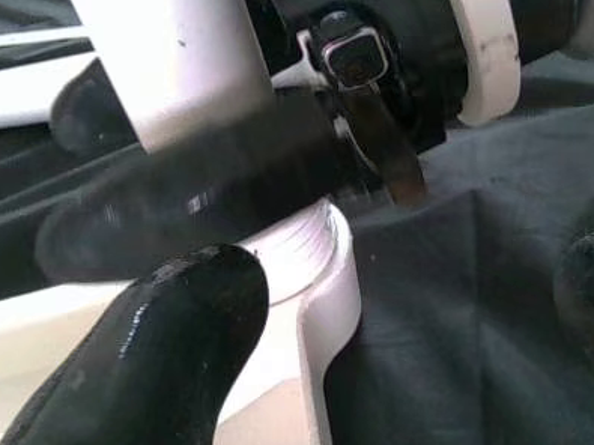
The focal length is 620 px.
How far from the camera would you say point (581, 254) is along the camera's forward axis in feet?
0.295

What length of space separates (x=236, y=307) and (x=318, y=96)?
56 mm

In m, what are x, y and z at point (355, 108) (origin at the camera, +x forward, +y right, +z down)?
(0.126, 0.012, -0.023)

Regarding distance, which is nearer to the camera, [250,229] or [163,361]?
[163,361]

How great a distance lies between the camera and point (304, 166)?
12.3 centimetres

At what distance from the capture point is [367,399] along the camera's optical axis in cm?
23.1

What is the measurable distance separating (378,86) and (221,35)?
0.112 ft

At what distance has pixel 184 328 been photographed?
74 millimetres

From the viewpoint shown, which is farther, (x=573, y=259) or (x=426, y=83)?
(x=426, y=83)

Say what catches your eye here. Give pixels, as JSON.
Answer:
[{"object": "corner socket", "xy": [304, 248]}]

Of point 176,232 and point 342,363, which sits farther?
point 342,363

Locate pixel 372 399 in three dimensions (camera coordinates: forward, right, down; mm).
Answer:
(231, 29, 68)

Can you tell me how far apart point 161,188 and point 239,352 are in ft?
0.151

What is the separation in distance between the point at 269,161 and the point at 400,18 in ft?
0.131

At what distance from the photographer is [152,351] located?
69mm

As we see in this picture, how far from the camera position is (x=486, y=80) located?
12.6 cm

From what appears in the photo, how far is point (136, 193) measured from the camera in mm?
124

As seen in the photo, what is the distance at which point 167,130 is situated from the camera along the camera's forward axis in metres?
0.131
